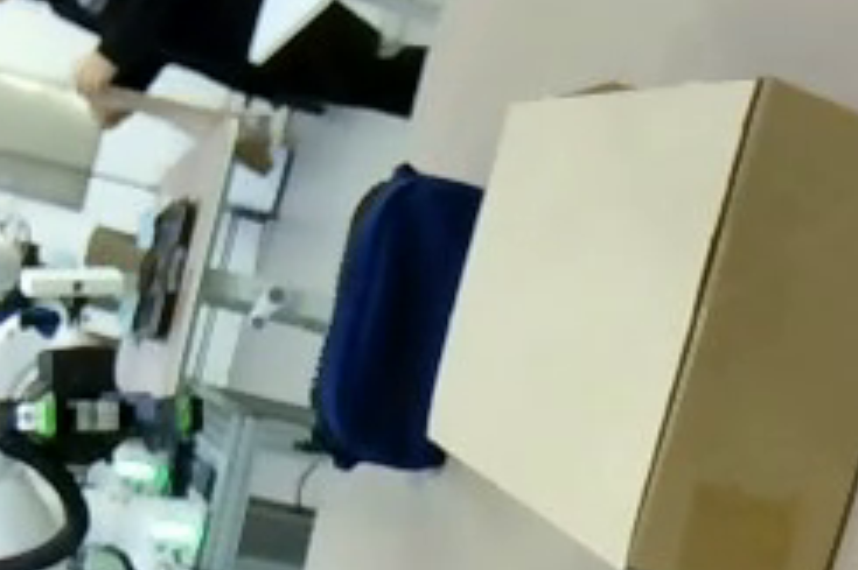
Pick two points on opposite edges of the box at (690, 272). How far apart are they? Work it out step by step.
Physical size ≈ 18.0 cm
Opposite edges: (613, 563), (742, 83)
Size in the image = √((742 − 613)² + (563 − 83)²) = 497 px
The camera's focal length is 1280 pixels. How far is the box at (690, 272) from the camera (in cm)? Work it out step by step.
Depth = focal length × physical size / size in the image = 1280 × 18.0 / 497 = 46.4 cm
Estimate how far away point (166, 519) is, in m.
2.455
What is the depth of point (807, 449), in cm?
46.5
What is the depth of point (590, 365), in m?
0.498
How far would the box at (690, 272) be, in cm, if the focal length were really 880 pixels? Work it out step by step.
Depth = focal length × physical size / size in the image = 880 × 18.0 / 497 = 31.9 cm
